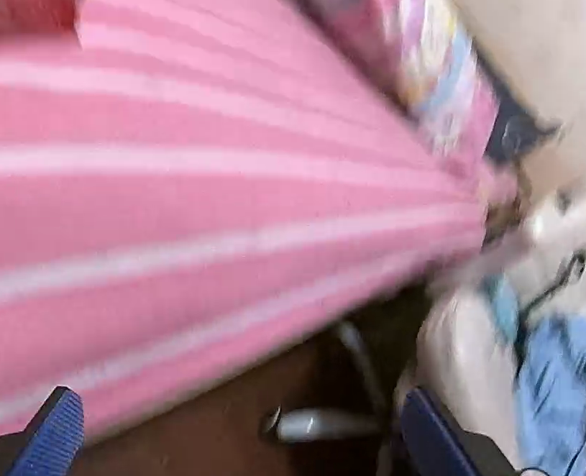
camera distance: pixel 147,188 less than pixel 189,445?
Yep
Need depth of pixel 189,132 from the camera. A rough figure will do.
32 centimeters
Distance of pixel 95,396 relative to pixel 147,188? A rough figure will do.
13 centimeters
